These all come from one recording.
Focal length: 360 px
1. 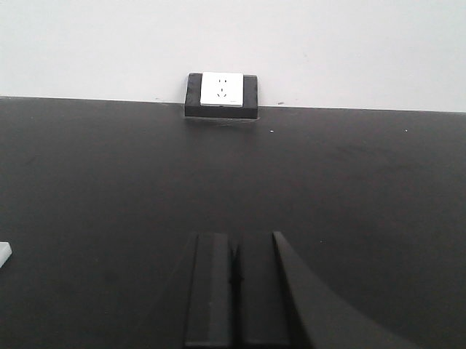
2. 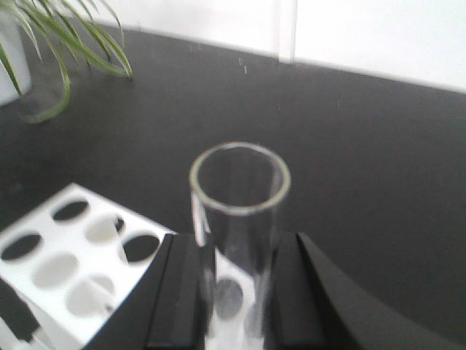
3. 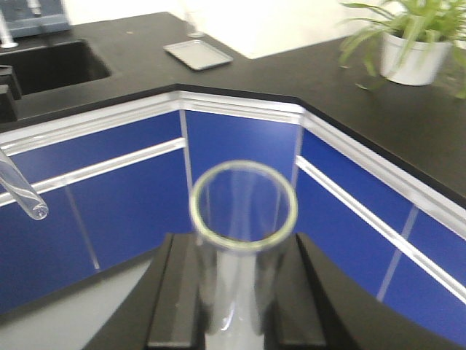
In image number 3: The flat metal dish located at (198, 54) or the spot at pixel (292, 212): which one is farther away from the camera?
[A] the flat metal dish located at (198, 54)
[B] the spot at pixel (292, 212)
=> A
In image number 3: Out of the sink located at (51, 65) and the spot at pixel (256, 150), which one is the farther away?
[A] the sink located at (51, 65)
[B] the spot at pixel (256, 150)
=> A
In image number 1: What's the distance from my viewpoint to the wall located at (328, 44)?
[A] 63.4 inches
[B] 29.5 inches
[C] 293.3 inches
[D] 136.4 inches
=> B
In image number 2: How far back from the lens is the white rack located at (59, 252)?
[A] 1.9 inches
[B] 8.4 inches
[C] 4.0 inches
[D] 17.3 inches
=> B
